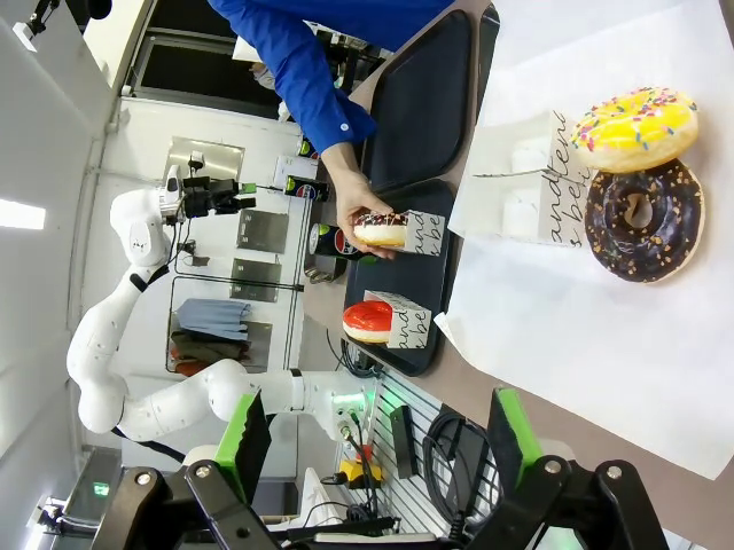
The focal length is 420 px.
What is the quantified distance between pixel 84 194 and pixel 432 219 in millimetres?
3390

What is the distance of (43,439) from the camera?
2306 mm

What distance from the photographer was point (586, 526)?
8.2 centimetres

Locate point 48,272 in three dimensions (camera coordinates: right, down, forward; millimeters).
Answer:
(-2307, -80, 2375)

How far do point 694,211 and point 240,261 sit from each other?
3.64 meters

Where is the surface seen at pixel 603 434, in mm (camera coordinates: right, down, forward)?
(184, 119, 273)

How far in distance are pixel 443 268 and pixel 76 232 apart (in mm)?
3366

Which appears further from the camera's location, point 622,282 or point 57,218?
point 57,218

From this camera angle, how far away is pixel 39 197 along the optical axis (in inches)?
81.67

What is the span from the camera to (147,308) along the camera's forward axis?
3352mm

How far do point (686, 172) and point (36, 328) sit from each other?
10.720 feet

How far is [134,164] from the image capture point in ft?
10.63

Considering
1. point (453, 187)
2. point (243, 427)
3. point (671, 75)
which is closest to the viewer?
point (243, 427)

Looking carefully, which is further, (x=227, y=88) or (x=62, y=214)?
(x=227, y=88)

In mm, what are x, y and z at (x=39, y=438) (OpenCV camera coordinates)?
(-2450, 1158, 2239)

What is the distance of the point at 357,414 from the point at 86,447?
3.40 m

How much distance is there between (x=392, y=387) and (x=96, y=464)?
3449 millimetres

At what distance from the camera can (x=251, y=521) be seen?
7.3cm

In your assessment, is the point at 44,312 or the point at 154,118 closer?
the point at 44,312

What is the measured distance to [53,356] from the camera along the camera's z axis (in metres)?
2.54

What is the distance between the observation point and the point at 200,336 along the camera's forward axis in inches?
136.94

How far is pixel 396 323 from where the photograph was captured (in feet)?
1.72

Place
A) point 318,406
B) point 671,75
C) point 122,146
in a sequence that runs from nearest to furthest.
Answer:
point 671,75 < point 318,406 < point 122,146
